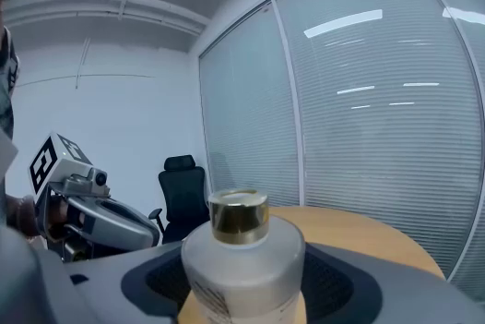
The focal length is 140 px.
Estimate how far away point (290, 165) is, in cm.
91.1
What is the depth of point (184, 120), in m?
1.59
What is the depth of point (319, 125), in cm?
73.4
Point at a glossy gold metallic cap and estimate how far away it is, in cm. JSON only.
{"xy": [238, 213], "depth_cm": 5.9}
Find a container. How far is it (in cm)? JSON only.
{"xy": [242, 289], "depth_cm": 4.8}
